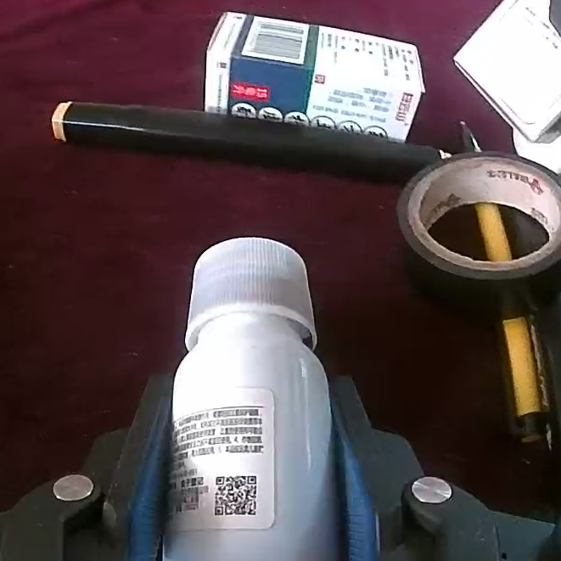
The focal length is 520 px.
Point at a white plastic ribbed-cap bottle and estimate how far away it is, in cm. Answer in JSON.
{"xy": [253, 530], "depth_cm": 7.6}
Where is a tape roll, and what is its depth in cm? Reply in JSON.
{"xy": [507, 289], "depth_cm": 13.0}
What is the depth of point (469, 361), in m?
0.141
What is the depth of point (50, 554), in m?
0.061
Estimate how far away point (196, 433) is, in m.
0.091
